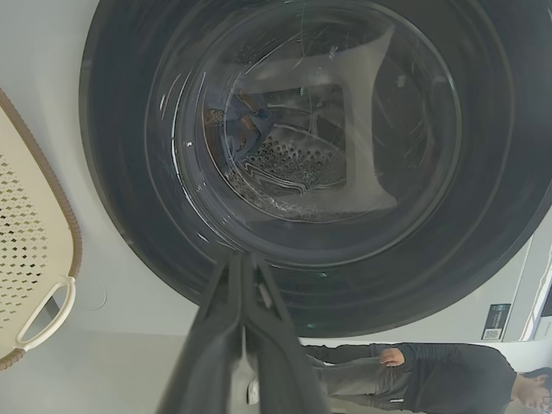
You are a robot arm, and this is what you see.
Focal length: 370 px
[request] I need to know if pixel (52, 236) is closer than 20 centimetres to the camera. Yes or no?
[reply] No.
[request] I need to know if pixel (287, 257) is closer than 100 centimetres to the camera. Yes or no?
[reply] Yes.
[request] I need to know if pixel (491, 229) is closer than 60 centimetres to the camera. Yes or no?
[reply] Yes.
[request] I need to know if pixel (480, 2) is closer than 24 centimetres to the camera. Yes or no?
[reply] No.
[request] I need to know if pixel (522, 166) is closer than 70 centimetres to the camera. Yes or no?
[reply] Yes.
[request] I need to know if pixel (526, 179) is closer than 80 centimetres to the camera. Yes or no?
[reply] Yes.
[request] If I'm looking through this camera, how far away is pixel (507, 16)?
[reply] 30.8 centimetres.
